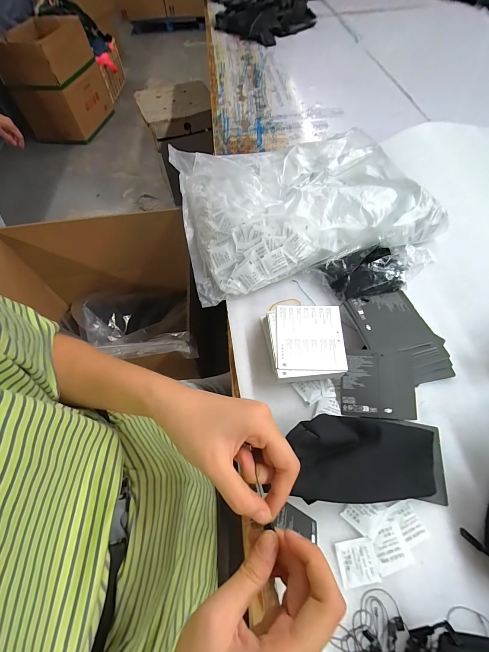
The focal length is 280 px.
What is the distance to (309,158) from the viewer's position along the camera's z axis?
618 mm

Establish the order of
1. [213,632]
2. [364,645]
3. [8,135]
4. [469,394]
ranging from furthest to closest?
[8,135] > [469,394] > [364,645] > [213,632]

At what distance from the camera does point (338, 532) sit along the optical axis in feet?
1.04

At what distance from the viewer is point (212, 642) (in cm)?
16.1

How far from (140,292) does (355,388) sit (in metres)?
0.97

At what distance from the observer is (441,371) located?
41.2 cm

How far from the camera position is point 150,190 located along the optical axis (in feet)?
7.44

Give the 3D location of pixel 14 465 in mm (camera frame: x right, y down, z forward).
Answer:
(-157, 95, 194)

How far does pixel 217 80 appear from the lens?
3.587 ft

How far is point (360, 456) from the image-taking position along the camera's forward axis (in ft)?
1.00

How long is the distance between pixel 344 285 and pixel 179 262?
29.69 inches

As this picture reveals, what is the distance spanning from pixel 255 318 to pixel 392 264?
0.768 ft

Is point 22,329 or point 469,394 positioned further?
point 469,394

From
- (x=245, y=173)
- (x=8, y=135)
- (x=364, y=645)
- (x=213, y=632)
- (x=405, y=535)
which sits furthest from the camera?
(x=8, y=135)

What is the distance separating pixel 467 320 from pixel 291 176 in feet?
1.35

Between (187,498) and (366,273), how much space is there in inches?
16.18

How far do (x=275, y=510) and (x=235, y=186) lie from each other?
0.51 m

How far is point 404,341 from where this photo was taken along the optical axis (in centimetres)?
40.5

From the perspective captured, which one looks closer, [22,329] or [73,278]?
[22,329]

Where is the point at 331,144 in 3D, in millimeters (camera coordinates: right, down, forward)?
(196, -408, 636)

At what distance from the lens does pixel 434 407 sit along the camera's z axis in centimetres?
39.0

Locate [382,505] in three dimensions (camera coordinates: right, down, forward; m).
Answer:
(0.159, 0.207, 0.328)
